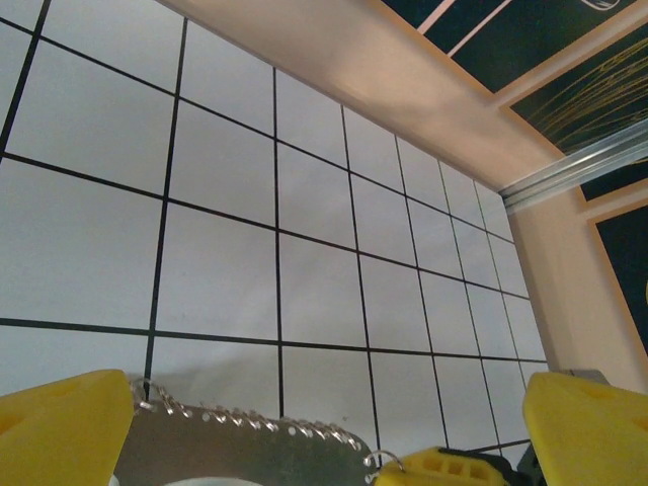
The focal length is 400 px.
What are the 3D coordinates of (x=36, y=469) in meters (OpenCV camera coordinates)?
(-0.047, 0.037, 0.065)

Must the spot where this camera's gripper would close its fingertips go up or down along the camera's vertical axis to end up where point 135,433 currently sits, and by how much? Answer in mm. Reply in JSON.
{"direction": "down", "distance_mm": 75}

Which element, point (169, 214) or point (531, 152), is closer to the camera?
point (169, 214)

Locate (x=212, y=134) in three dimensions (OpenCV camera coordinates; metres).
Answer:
(-0.096, -0.097, 0.349)

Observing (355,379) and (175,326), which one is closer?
(175,326)

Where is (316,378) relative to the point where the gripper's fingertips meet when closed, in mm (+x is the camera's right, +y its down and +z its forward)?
(-6, 75, 235)

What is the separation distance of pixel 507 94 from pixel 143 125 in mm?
476

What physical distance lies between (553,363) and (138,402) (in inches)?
26.49

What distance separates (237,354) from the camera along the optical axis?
291 mm

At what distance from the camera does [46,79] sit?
0.892 feet

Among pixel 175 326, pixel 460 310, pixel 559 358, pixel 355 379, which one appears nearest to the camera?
pixel 175 326

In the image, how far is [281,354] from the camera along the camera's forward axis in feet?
1.034

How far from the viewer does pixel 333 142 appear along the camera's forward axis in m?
0.458

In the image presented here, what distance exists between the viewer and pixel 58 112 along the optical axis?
0.269m

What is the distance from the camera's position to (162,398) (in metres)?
0.238

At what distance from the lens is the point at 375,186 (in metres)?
0.481

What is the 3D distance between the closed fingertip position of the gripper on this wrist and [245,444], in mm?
198

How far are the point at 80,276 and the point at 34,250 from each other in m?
0.028

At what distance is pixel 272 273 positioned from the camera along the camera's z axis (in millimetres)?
338

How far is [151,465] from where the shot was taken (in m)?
0.229

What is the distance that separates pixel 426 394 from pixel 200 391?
24.3 cm

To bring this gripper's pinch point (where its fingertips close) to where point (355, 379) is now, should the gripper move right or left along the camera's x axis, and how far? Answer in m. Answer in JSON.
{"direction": "right", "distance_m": 0.029}

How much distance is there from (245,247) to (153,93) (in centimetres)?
14.6

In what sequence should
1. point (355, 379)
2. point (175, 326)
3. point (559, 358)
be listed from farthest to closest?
1. point (559, 358)
2. point (355, 379)
3. point (175, 326)

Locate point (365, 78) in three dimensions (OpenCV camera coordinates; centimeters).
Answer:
(5.4, -20.9, 50.0)

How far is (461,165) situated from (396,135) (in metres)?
0.162

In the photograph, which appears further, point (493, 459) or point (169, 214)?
point (169, 214)
